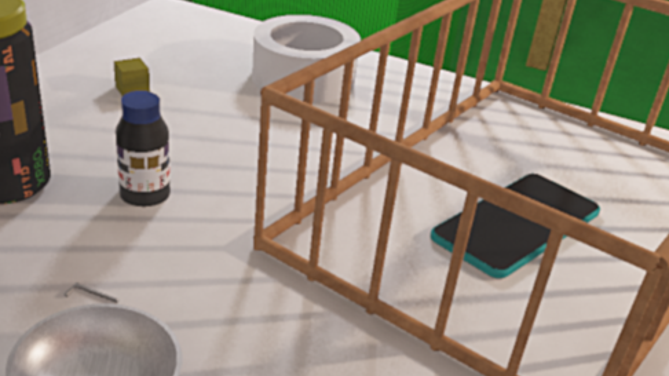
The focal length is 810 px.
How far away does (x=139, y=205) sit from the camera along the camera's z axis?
2.133 ft

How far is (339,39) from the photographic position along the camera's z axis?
871 mm

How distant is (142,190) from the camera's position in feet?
2.107

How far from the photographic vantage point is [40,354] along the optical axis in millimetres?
485

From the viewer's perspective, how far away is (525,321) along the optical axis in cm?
49.0

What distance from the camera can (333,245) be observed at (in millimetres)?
633

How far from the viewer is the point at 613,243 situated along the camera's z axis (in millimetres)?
436

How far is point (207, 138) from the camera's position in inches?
29.64
